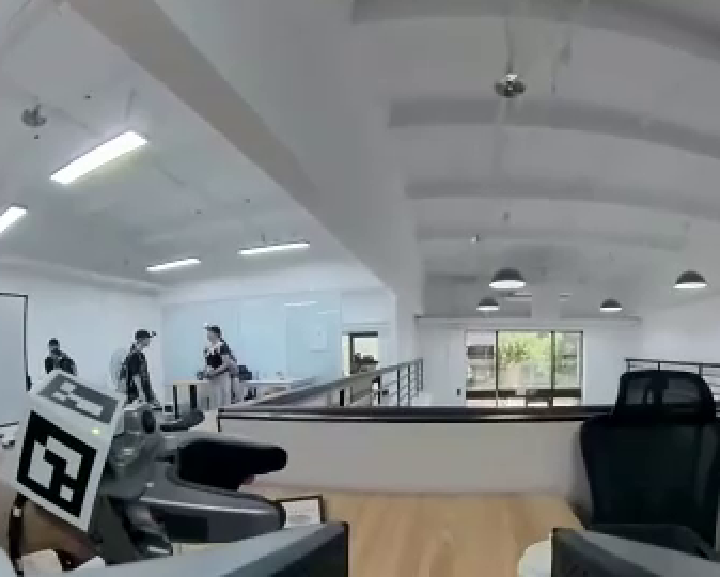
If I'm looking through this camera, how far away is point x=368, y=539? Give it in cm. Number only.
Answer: 65
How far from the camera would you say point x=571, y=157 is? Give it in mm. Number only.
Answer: 3597
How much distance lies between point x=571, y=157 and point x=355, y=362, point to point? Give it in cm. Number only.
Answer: 469
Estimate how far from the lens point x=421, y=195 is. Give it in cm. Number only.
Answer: 493
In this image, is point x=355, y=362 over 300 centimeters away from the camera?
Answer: yes
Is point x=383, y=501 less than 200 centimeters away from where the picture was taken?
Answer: yes
